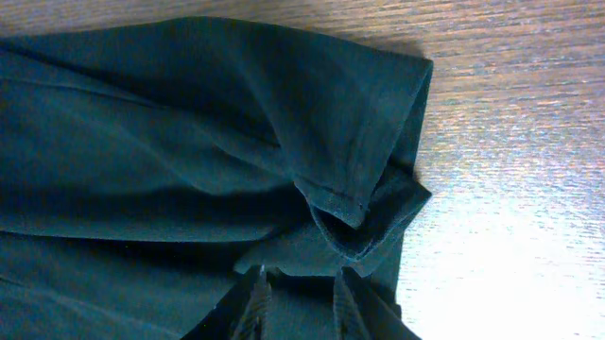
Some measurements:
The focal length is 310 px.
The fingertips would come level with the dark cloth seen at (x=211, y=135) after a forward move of 88mm.
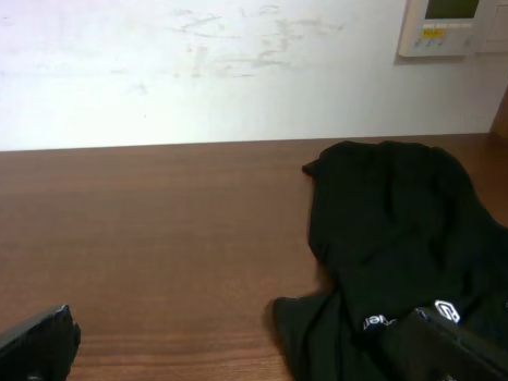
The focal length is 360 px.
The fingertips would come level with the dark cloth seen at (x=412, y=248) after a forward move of 228mm.
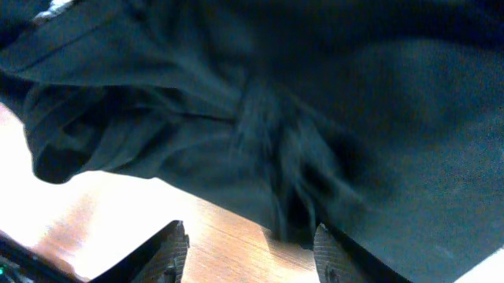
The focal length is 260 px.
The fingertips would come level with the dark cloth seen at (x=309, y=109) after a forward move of 90mm.
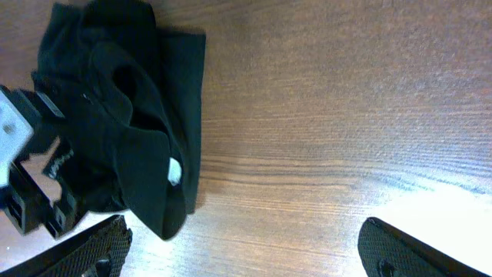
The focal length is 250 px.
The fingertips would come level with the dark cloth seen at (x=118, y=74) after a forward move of 142mm.
